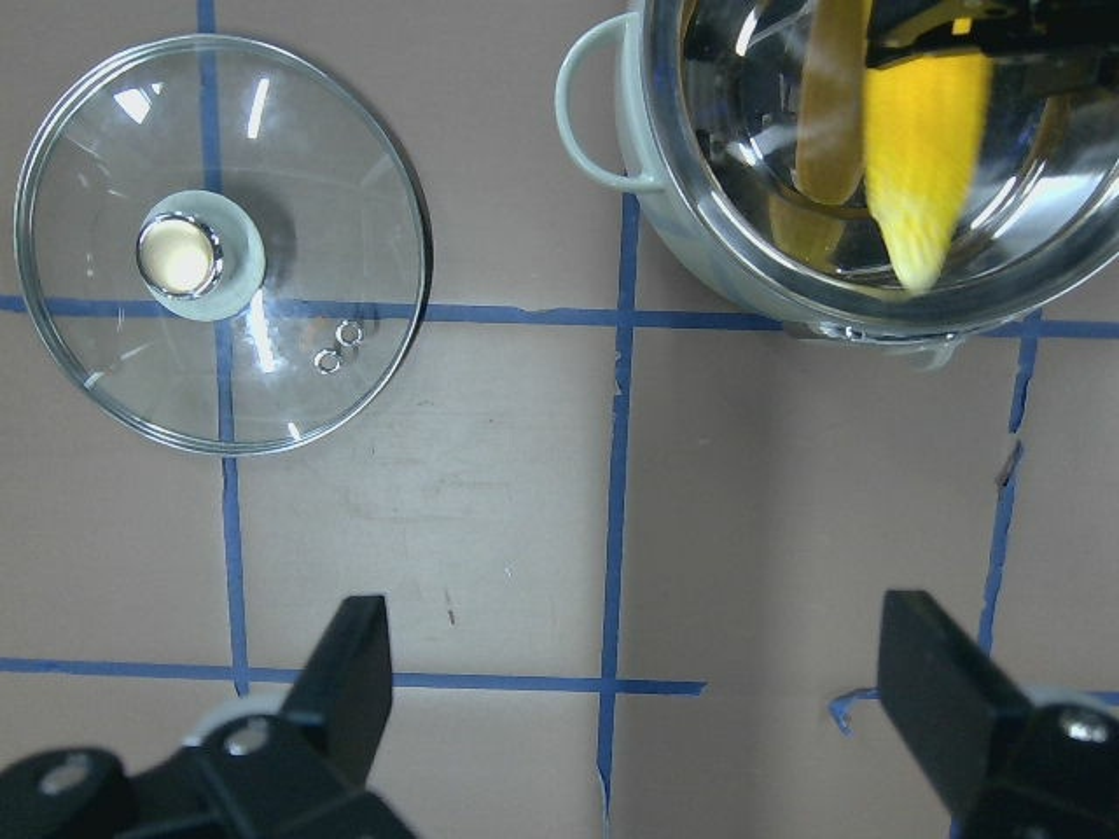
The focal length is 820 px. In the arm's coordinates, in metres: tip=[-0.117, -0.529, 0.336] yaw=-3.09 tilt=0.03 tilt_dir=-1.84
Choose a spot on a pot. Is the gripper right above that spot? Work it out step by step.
Pot: at (712, 95)
Going straight down, the gripper lands at: (600, 380)
Error right in the image ≈ 0.058 m
Error up in the image ≈ 0.154 m
Image right, in the arm's axes = (cos(yaw), sin(yaw)) = (cos(-3.09), sin(-3.09)) = (-0.999, -0.052)
Image up, in the arm's axes = (-sin(yaw), cos(yaw)) = (0.052, -0.999)
Move = error right × image right + error up × image up = 0.058 × (-0.999, -0.052) + 0.154 × (0.052, -0.999) = (-0.050, -0.157) m
Goal = tip + move = (-0.117, -0.529) + (-0.050, -0.157) = (-0.167, -0.686) m
Length of the move = √((-0.050)² + (-0.157)²) = 0.165 m
Lined up (within 0.02 m)? 0.165 ≥ 0.02, so no
